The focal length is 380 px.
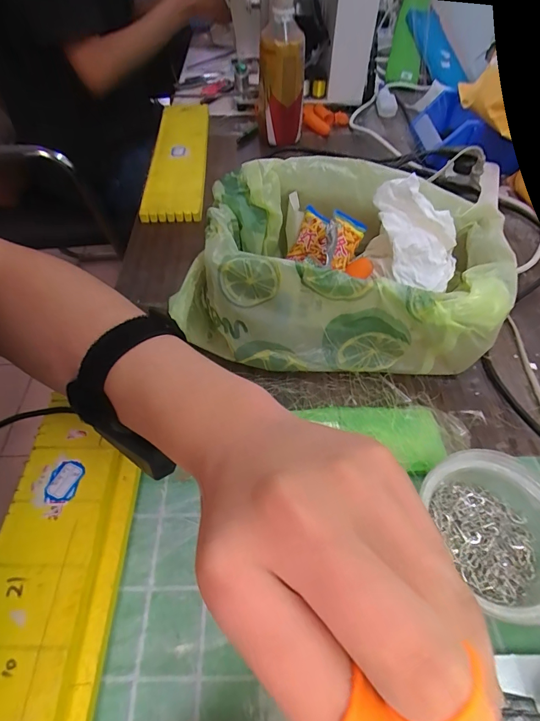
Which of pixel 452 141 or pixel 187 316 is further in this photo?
pixel 452 141

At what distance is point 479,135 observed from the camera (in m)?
0.528

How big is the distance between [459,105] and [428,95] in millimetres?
140

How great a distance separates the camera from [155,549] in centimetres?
27.6

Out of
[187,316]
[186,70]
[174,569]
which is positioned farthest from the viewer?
[186,70]

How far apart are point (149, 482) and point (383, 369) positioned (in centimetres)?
22.6

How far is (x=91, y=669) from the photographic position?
22.6cm

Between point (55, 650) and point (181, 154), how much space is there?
24.84 inches

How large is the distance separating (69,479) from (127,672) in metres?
0.130

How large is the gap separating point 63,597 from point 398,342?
308mm

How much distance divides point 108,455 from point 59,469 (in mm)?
35

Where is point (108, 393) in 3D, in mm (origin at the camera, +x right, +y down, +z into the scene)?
(-90, 18, 212)

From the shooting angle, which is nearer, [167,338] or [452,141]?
[167,338]

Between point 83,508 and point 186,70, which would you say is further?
point 186,70

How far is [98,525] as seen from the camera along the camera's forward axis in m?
0.265

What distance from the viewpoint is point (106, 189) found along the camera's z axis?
806mm

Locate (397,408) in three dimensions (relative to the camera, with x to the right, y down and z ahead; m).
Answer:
(0.111, 0.042, 0.331)

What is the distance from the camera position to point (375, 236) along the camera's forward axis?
371 millimetres

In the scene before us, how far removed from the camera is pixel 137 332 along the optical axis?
230 mm

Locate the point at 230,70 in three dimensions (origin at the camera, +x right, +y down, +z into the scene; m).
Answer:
(-0.091, -0.664, 0.871)

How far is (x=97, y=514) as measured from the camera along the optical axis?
268 millimetres

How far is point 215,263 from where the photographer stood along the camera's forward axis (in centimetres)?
29.5

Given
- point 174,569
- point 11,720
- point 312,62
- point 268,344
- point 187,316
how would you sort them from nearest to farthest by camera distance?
point 11,720, point 174,569, point 268,344, point 187,316, point 312,62
